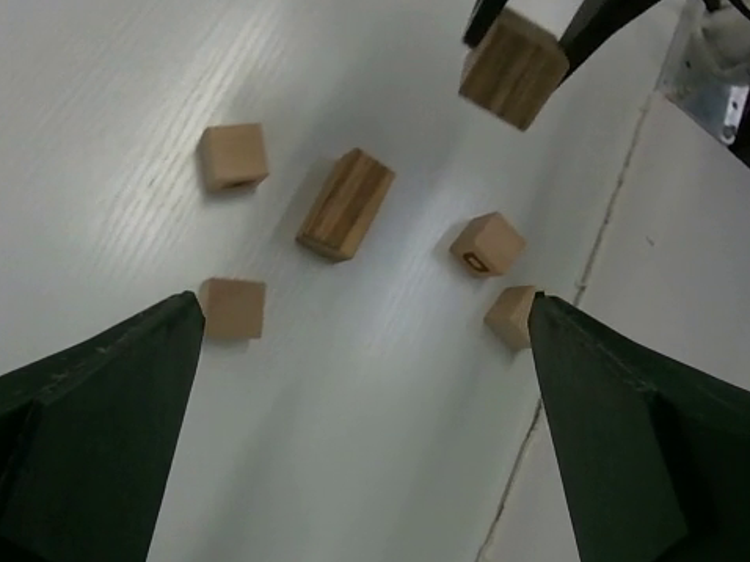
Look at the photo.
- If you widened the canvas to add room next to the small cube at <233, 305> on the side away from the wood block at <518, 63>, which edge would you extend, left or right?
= left
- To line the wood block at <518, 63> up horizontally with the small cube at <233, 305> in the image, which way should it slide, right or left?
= left
